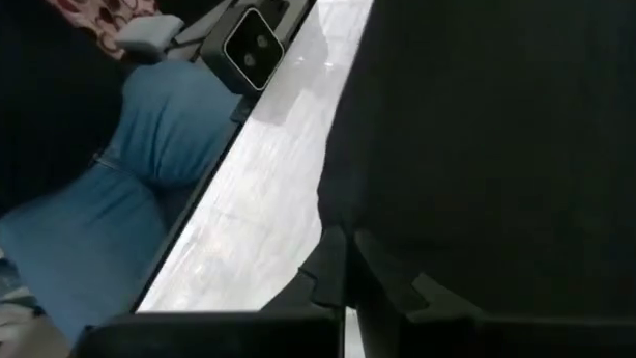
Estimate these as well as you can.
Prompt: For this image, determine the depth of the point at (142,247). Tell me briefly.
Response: The distance from the camera to the point at (142,247) is 632 mm.

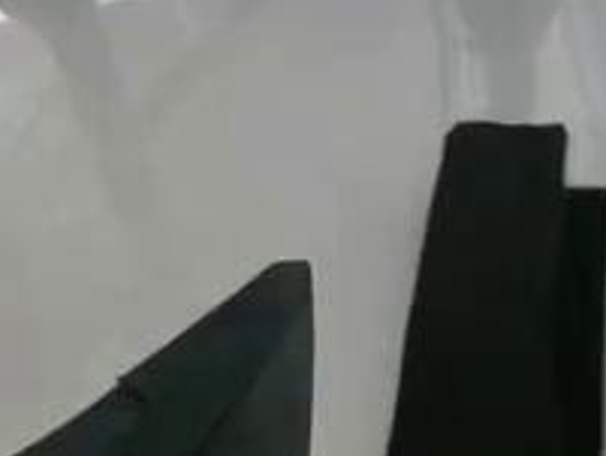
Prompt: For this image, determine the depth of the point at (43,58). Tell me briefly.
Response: The distance from the camera to the point at (43,58) is 646 mm.

